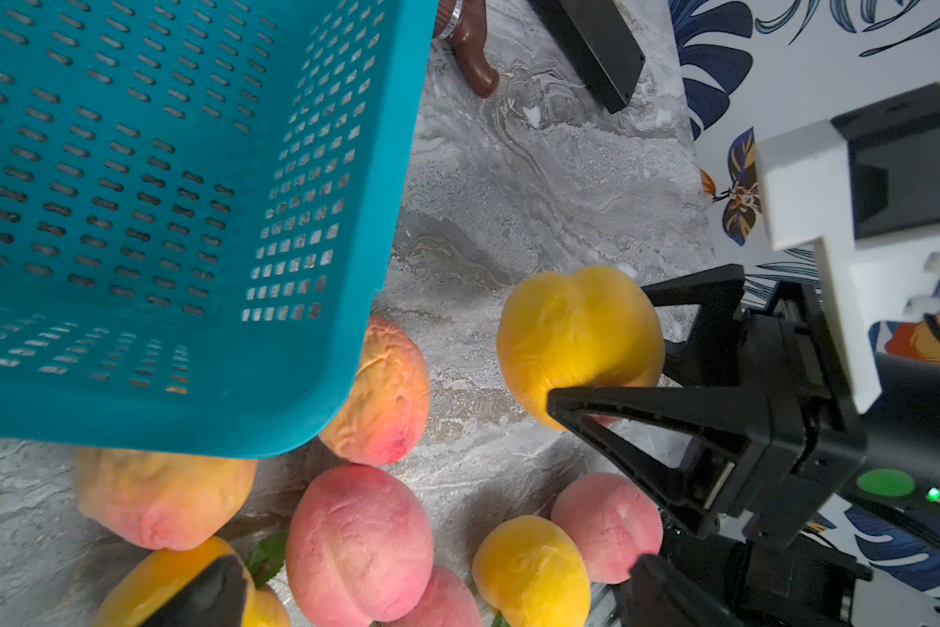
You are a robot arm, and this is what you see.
Along where the gripper points, the separation between its tips and the basket at column 380, row 254 is 9.5 centimeters.
To point right at the basket at column 380, row 254, I need to shift 2.3 centimeters left and 4.6 centimeters up.
